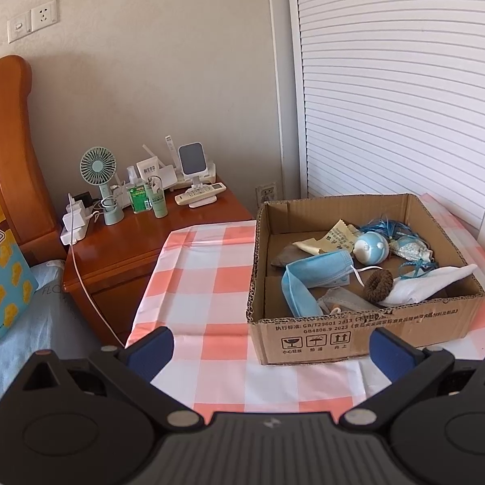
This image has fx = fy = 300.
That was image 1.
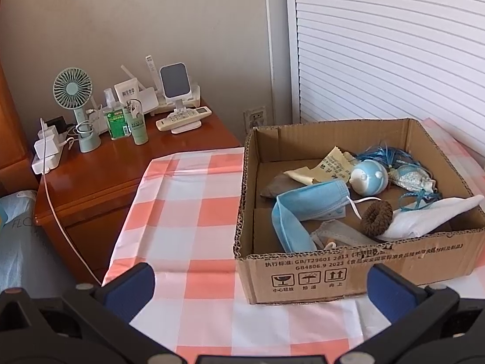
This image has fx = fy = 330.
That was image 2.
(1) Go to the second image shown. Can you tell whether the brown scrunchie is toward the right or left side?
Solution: Right.
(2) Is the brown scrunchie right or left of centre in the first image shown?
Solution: Right.
